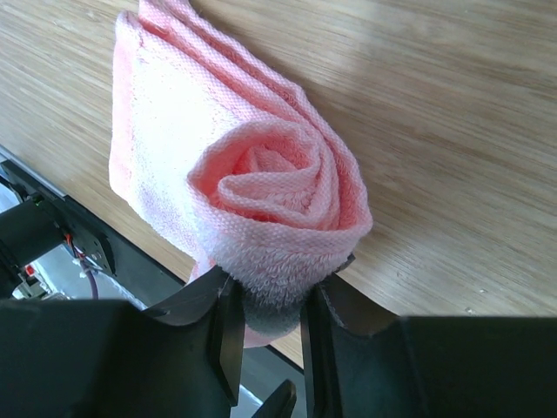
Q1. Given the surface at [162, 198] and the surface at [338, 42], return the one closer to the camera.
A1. The surface at [338, 42].

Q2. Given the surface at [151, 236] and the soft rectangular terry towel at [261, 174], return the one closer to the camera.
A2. The soft rectangular terry towel at [261, 174].

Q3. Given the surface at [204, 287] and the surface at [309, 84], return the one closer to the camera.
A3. The surface at [204, 287].

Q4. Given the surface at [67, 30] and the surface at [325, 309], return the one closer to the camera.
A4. The surface at [325, 309].

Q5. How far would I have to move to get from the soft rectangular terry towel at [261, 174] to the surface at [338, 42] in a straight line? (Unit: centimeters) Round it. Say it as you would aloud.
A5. Five centimetres.

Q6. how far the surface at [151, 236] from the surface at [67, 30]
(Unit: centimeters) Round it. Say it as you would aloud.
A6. Sixteen centimetres.

